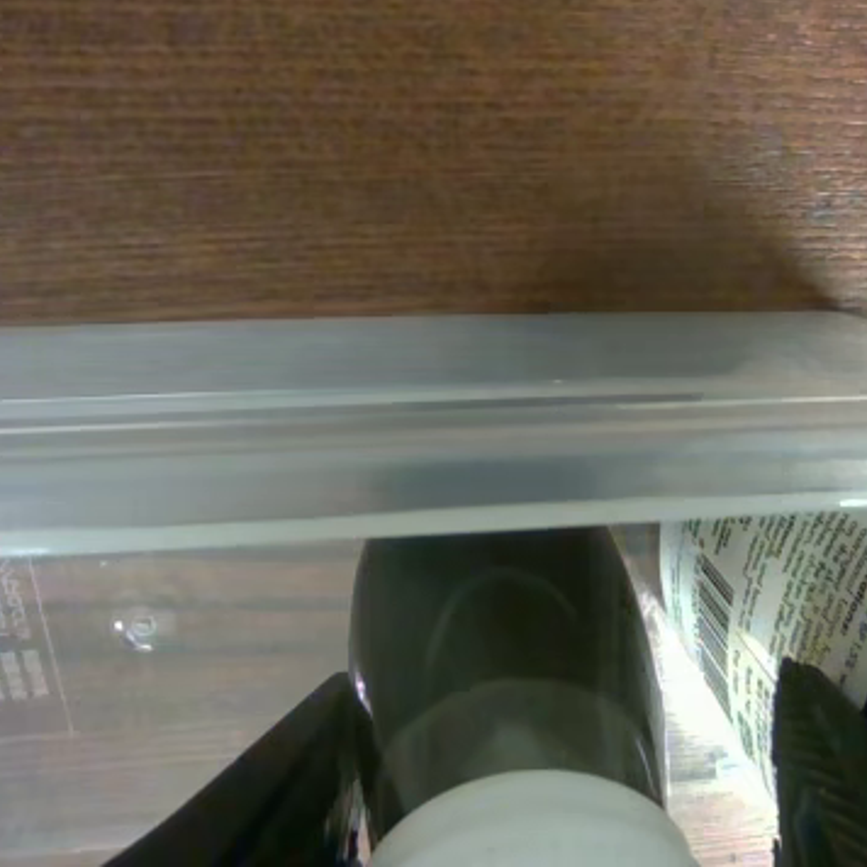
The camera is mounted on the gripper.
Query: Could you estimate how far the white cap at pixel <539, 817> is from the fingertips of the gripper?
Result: roughly 3.0 cm
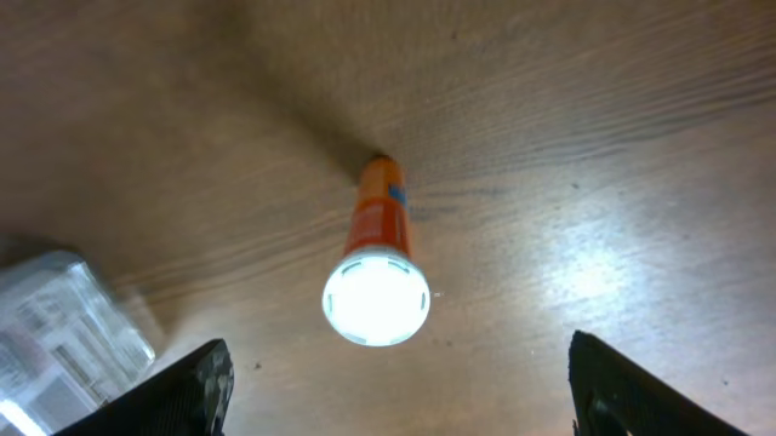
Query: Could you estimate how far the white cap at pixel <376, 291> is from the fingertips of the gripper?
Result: roughly 3.1 cm
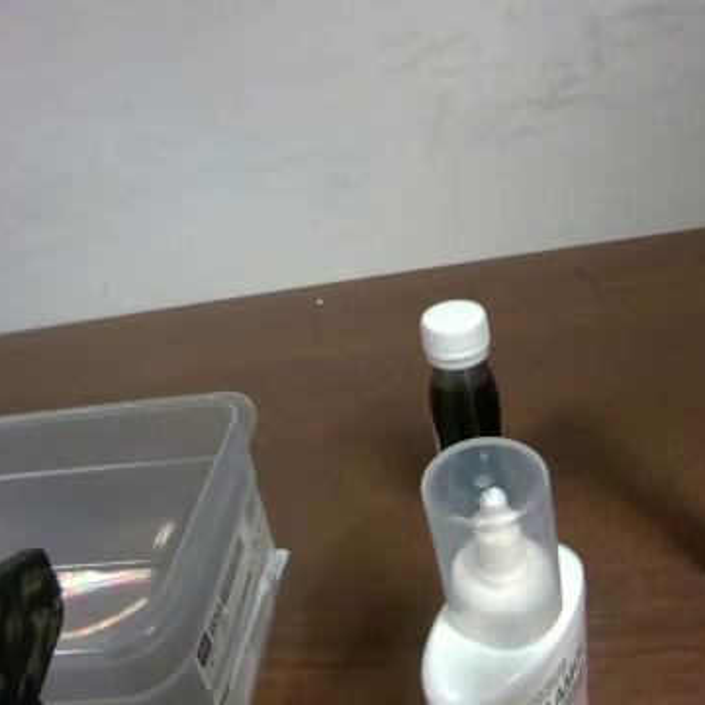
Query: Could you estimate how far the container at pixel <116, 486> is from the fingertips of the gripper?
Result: roughly 26.0 cm
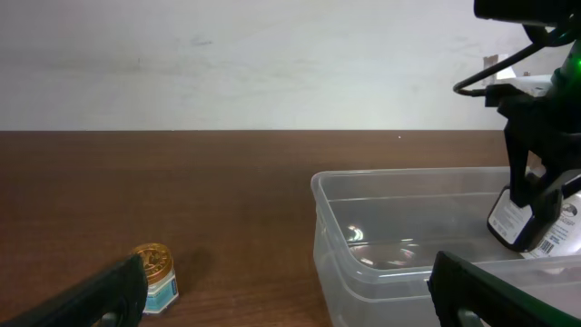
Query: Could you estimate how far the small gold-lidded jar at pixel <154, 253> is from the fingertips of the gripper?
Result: roughly 19.7 cm
